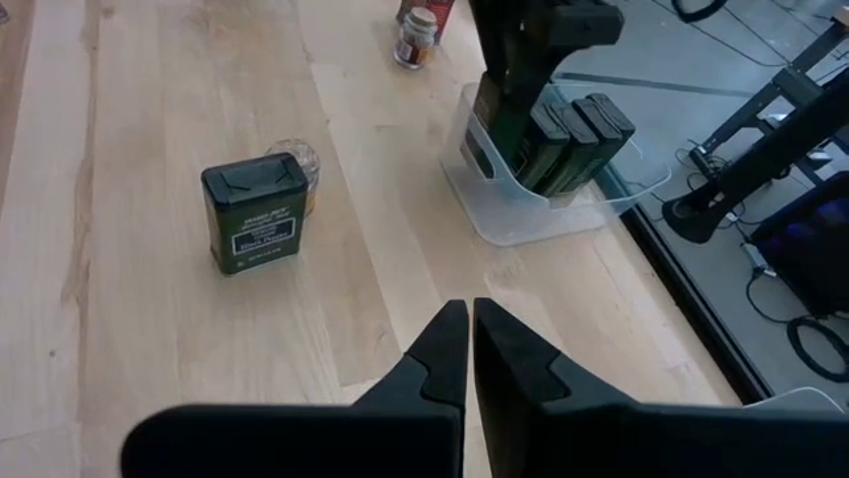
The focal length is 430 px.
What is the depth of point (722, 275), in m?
1.95
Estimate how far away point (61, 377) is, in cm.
24.0
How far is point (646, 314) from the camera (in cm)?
41.7
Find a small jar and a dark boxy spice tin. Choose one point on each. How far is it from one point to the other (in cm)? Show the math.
Small jar: pixel (417, 39), depth ≈ 50.0 cm
Dark boxy spice tin: pixel (255, 187), depth ≈ 25.6 cm
Difference in the image plane ≈ 22.3 cm
Depth difference = 50.0 − 25.6 = 24.4 cm
Total distance = √(difference in the image plane² + depth difference²) = √(22.3² + 24.4²) = 33.1 cm
